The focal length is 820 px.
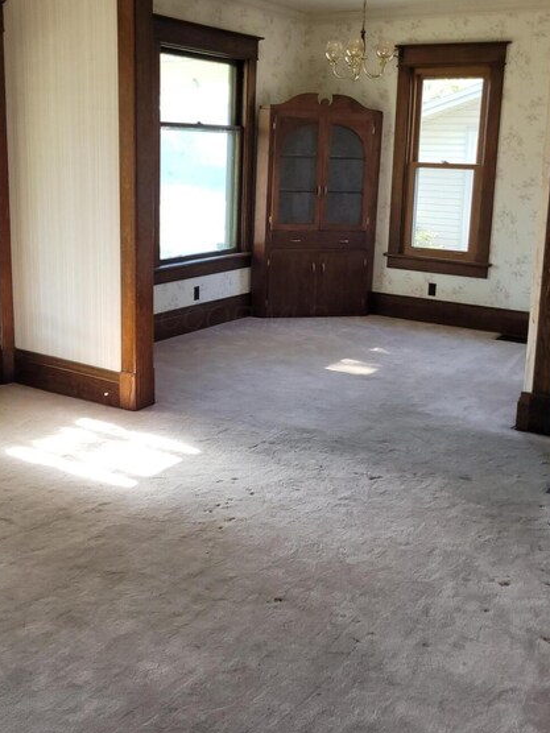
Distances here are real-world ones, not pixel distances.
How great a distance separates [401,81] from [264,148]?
1463mm

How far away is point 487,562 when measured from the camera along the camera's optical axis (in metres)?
3.31

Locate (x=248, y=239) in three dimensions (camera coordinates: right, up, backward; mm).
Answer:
(-249, 1199, -7634)

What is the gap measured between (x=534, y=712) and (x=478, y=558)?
902 mm

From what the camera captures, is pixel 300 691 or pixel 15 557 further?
pixel 15 557

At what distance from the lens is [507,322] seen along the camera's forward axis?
7421 millimetres

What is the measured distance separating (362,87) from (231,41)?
1.54 metres

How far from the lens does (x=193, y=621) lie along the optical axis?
2823 millimetres

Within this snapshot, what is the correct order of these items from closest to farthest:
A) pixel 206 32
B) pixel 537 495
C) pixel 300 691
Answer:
pixel 300 691 → pixel 537 495 → pixel 206 32

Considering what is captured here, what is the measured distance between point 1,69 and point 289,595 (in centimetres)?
370

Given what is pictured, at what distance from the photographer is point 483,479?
13.5 feet

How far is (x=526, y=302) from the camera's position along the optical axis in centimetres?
735

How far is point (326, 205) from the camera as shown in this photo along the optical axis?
7654 millimetres

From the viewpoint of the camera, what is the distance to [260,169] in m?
7.41

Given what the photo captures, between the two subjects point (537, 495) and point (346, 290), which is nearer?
point (537, 495)

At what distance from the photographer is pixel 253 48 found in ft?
23.4

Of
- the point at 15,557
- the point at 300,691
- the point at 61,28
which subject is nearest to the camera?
the point at 300,691

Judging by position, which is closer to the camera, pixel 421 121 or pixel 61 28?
pixel 61 28

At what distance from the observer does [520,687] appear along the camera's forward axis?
2.57 m

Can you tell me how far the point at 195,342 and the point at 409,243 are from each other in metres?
2.48

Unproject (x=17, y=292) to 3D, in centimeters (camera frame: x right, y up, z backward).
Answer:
(-168, 49, -526)

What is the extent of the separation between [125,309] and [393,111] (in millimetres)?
4045

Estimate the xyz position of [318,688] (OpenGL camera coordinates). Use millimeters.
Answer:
(128, -962, -2519)
